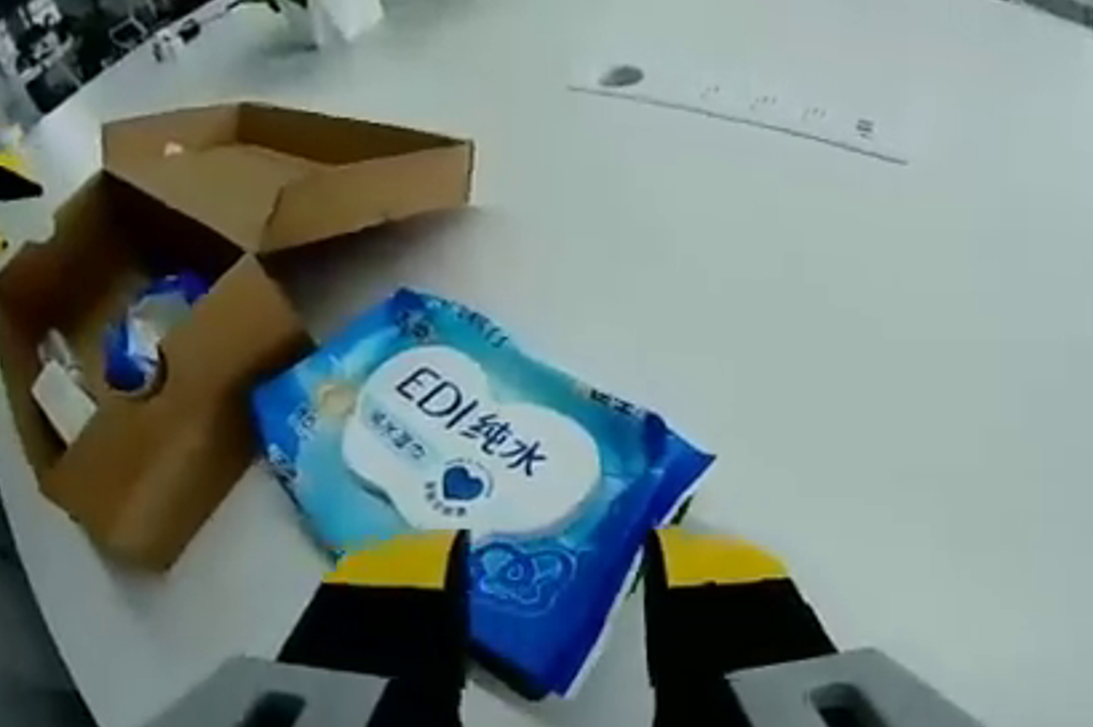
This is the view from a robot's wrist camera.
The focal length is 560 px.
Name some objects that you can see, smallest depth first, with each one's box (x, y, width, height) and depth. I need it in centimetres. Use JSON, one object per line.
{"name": "blue wet wipes pack", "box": [251, 289, 460, 409], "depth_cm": 21.8}
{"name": "blue wet wipes pack", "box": [102, 273, 109, 120], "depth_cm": 25.1}

